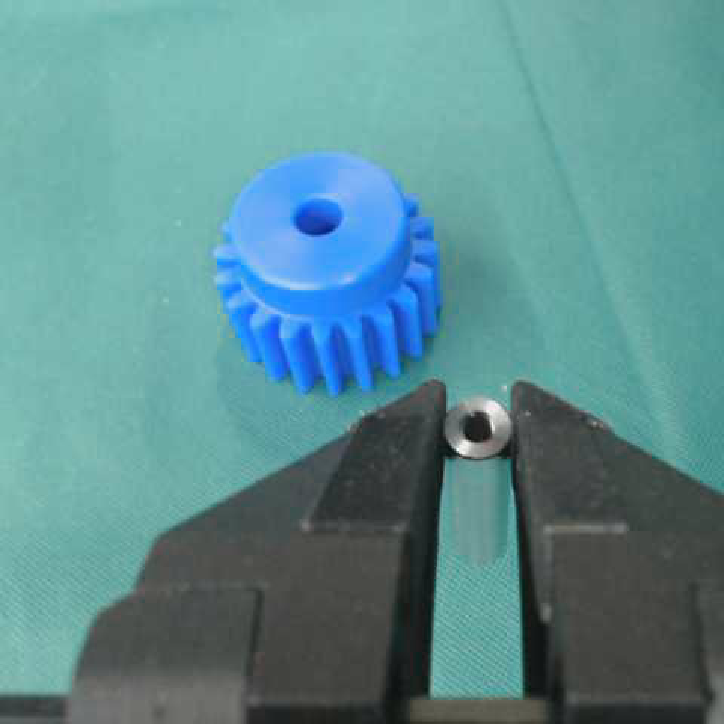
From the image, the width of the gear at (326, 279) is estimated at 6 cm.
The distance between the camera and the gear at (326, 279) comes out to 26 cm.
